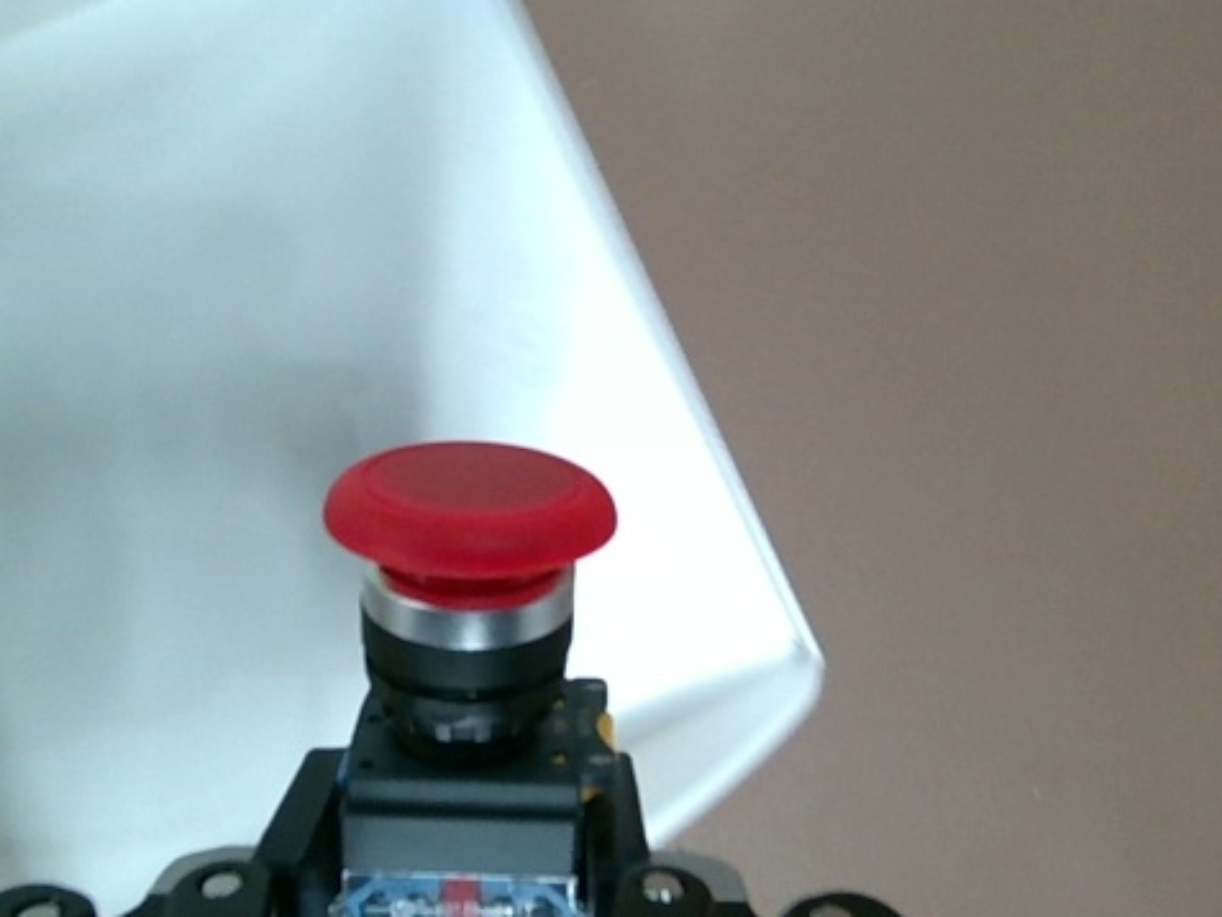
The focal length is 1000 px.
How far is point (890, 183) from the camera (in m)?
0.393
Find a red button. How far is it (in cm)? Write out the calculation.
Location: (472, 526)
Edge pixels: (329, 525), (613, 525)
Apparent span = 613 - 329 = 284 px
Actual span ≈ 3.9 cm
Depth = focal length · actual span / apparent span = 1000 · 3.9 / 284 = 13.7 cm
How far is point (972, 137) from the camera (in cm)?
39.6
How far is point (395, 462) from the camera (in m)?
0.148
